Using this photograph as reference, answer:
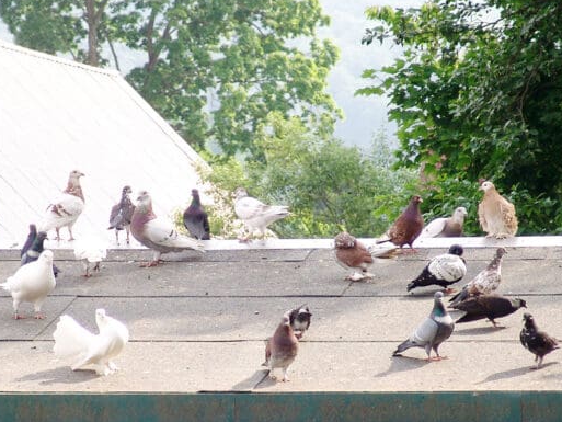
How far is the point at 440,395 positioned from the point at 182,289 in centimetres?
491

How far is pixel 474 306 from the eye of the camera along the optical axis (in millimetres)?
16702

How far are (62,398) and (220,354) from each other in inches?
65.9

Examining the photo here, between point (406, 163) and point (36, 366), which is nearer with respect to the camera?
point (36, 366)

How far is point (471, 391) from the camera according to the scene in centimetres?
1405

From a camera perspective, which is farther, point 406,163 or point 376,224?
point 376,224

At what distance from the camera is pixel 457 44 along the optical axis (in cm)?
4557

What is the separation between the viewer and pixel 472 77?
43.3 meters

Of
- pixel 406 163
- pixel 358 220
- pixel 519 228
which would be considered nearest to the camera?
pixel 519 228

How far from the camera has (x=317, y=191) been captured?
240 ft

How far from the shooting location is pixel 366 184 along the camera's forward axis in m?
73.9

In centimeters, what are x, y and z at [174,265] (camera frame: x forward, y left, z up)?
(1996, 68, -35)

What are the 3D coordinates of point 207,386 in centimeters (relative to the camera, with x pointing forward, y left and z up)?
(1479, 35, -83)

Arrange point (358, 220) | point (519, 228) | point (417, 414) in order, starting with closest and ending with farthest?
point (417, 414) < point (519, 228) < point (358, 220)

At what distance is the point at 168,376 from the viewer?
15.3m

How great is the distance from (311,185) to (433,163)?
1006 inches

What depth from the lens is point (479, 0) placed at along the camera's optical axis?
149 ft

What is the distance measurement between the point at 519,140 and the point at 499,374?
2611cm

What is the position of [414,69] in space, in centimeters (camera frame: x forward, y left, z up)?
(4693, -200, 211)

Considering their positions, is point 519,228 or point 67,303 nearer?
point 67,303

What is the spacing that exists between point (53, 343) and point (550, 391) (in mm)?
3989

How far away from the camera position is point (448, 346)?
16.2 m

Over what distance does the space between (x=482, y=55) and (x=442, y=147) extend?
289cm
